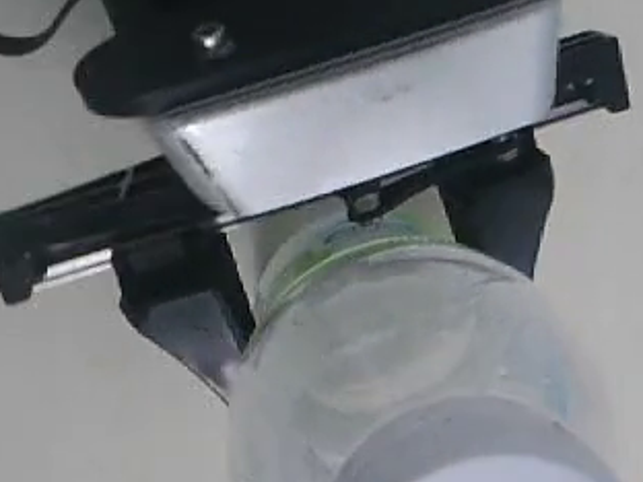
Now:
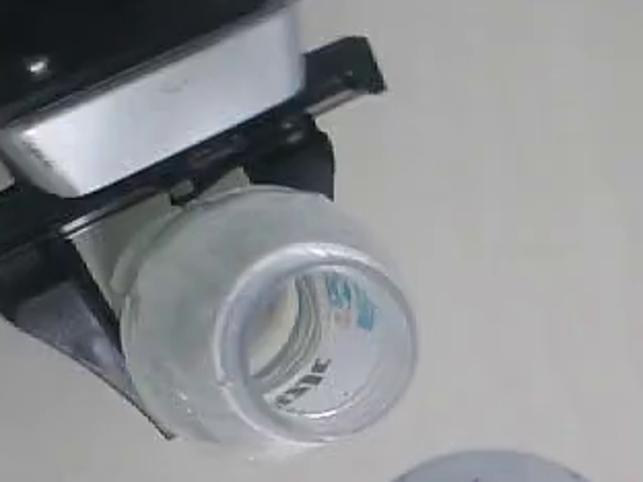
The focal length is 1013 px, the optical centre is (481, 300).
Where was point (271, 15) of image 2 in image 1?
[527, 8]
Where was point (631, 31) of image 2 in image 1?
out of view
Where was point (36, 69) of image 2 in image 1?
[210, 43]
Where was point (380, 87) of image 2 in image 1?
[621, 106]
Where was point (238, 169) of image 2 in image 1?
[432, 189]
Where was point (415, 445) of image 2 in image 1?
out of view
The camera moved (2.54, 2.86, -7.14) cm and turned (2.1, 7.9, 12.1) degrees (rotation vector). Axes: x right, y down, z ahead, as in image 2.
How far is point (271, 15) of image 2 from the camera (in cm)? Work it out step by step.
In image 1: (527, 8)
Lens distortion: small
With the camera's turn undone = (527, 8) rotated by (-2.1, -7.9, -12.1) degrees = (330, 57)
Disparity in x = 330 - 271 = 59 px
Pixels from centre = 330 - 481 = -151 px
Depth = (focal length × move right - pixels from centre × move ahead) / disparity = (1013 × 2.54 - (-151) × (-7.14)) / 59 = (2573.02 - 1078.14) / 59 = 1494.88 / 59 = 25.3 cm
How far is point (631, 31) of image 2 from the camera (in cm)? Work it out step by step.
In image 1: out of view, so can't triangulate
Estimated depth ≈ 48.1 cm
